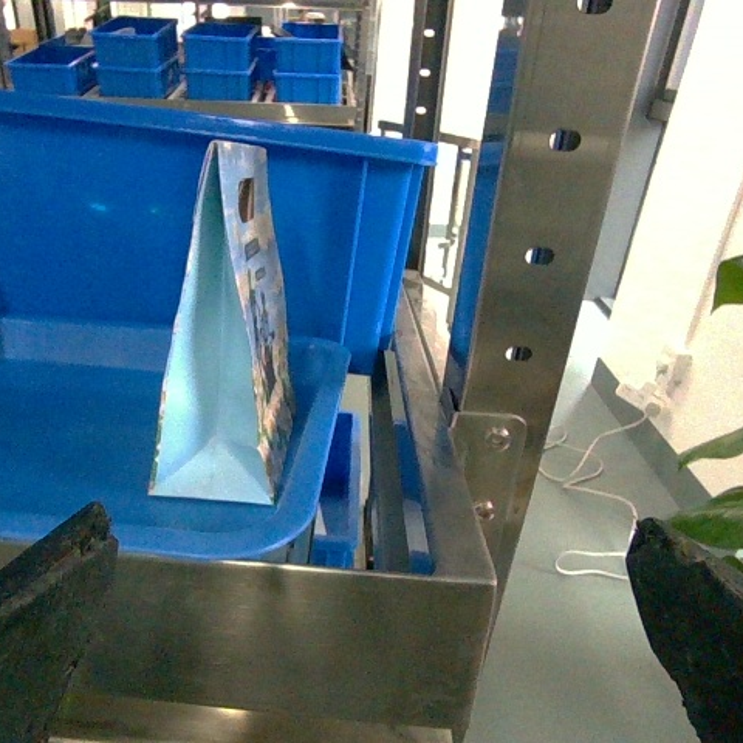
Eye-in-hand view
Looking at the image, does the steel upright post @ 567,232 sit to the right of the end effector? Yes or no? yes
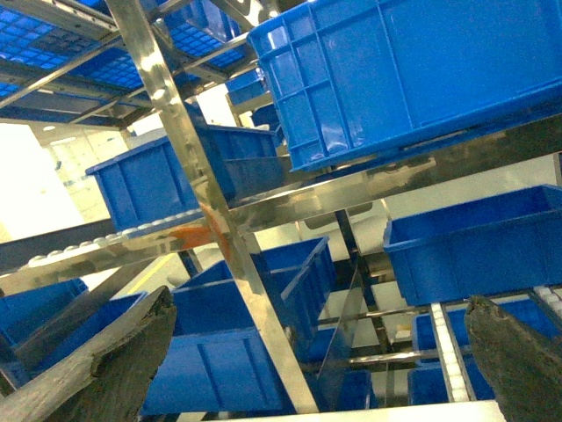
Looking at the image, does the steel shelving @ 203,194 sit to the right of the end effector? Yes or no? no
